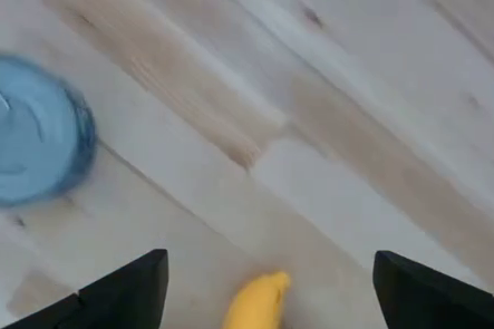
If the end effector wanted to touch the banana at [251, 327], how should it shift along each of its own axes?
0.2 centimetres left, 9.7 centimetres down, 8.9 centimetres forward

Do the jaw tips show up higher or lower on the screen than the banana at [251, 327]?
Higher

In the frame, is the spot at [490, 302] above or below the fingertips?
Below

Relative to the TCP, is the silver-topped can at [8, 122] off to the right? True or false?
False

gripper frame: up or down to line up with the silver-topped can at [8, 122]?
Up

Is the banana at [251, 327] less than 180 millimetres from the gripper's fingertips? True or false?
True

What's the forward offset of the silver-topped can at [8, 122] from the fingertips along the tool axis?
Approx. 11.4 centimetres

